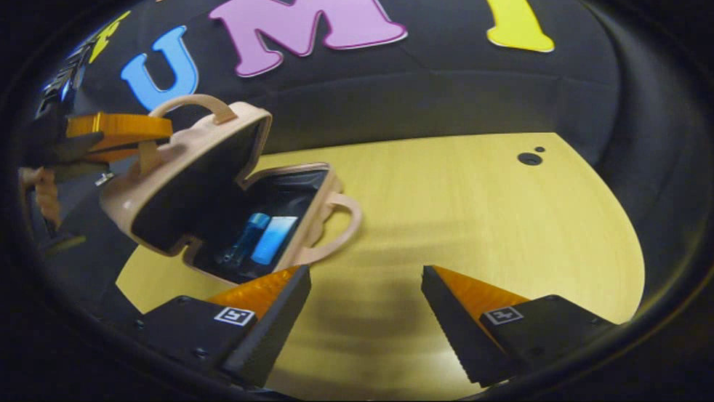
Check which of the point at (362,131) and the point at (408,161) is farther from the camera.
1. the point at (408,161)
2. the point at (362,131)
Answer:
2
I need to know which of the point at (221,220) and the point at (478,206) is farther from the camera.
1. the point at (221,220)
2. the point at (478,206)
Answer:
1
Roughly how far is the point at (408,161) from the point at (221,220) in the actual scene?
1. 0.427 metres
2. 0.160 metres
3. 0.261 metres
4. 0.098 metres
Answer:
1
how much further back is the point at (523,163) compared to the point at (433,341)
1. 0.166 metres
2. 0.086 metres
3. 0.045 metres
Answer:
1
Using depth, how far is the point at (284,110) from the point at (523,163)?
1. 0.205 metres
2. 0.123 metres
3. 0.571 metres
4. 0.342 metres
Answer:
3
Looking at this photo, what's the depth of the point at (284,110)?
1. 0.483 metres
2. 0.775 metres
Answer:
1
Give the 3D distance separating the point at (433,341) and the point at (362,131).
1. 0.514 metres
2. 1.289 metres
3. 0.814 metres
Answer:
1
